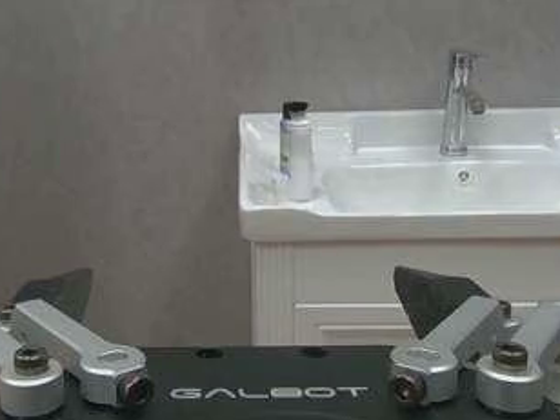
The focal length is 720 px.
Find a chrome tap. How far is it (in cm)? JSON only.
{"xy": [462, 100], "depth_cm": 125.3}
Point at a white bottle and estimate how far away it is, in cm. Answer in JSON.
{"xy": [297, 137], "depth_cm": 103.9}
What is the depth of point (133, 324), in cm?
144.1
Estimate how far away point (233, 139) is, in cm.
135.5
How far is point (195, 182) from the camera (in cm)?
137.5
